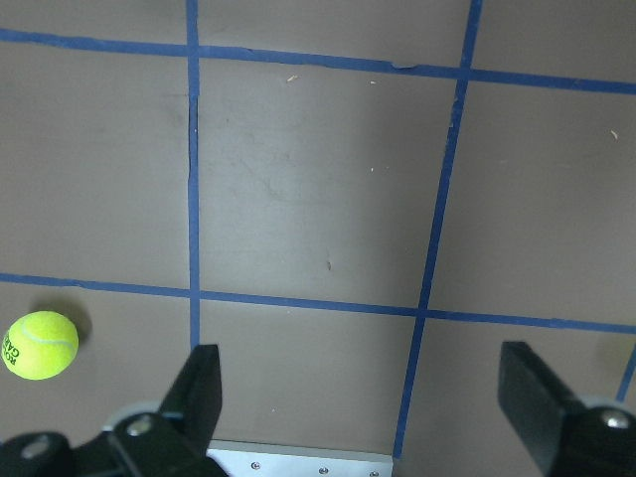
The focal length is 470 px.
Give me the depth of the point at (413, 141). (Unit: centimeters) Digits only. 43.1
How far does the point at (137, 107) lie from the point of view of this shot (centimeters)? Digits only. 42.3
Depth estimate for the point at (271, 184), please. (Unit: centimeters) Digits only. 44.6
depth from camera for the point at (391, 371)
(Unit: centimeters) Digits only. 51.6
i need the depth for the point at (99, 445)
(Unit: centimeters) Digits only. 9.9
